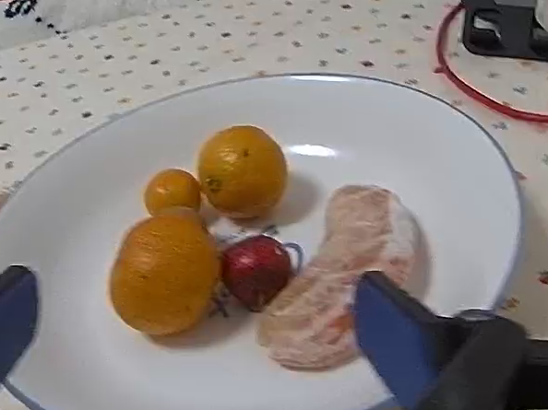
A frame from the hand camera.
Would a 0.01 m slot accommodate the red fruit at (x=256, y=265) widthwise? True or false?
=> false
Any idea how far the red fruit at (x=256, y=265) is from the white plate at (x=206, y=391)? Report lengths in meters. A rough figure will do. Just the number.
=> 0.05
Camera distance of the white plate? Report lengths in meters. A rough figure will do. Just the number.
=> 0.22
